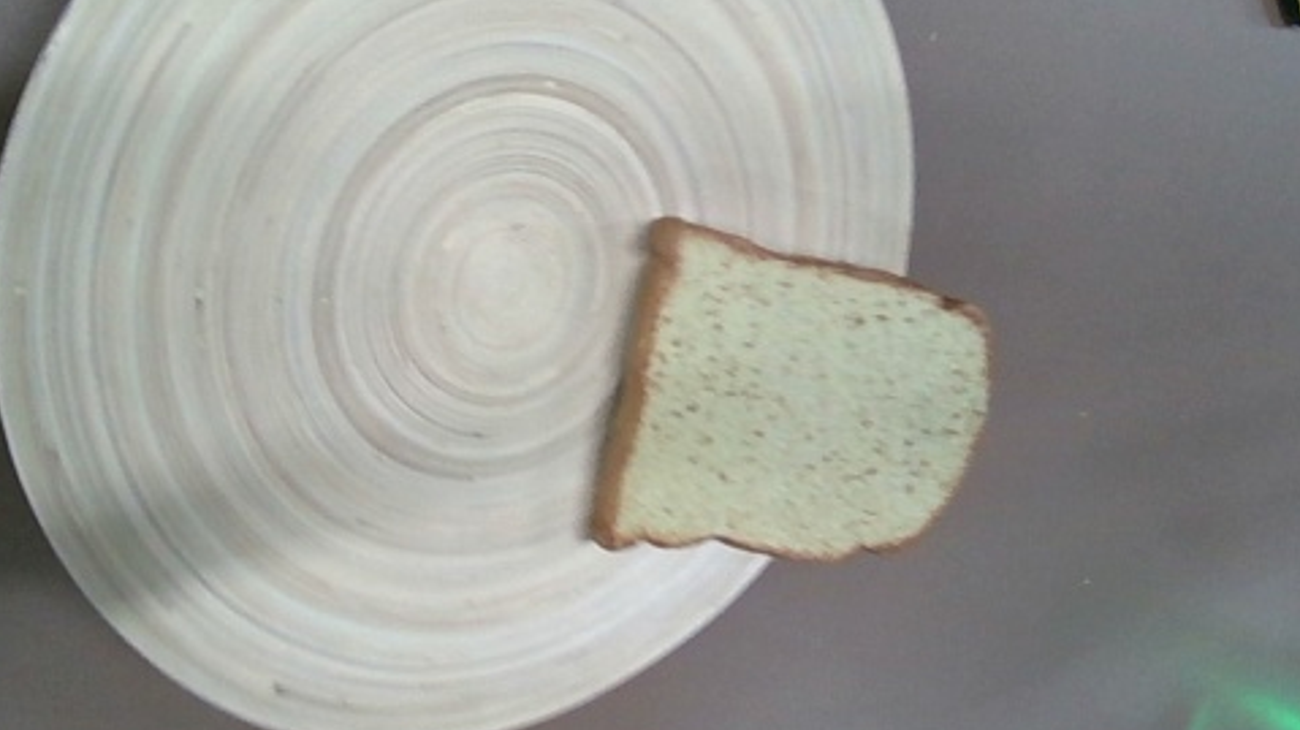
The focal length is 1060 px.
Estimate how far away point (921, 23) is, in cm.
40.7
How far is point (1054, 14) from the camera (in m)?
0.45
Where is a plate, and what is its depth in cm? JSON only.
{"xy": [484, 9], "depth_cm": 29.8}
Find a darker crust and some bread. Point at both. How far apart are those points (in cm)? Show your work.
Darker crust: pixel (671, 232), depth ≈ 34.8 cm
Bread: pixel (804, 400), depth ≈ 37.3 cm
Difference across the image ≈ 7.5 cm
Depth difference = 37.3 - 34.8 = 2.5 cm
Distance = √(difference across the image² + depth difference²) = √(7.5² + 2.5²) = 7.9 cm
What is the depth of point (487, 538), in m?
0.37
